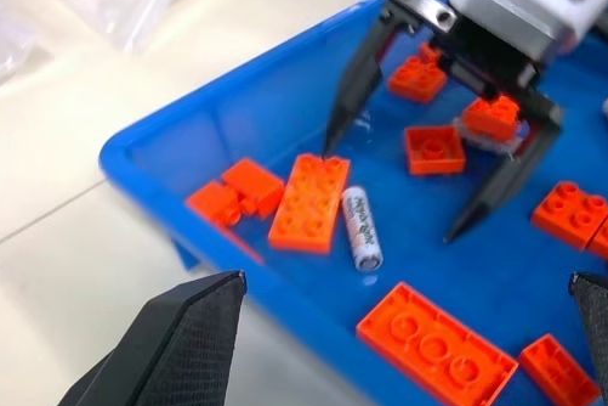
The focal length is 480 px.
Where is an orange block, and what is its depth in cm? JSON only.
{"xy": [444, 356], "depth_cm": 18.6}
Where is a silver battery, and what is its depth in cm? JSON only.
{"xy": [369, 258], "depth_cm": 22.1}
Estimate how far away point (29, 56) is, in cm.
35.8
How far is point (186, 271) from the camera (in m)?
0.233
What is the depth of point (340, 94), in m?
0.234
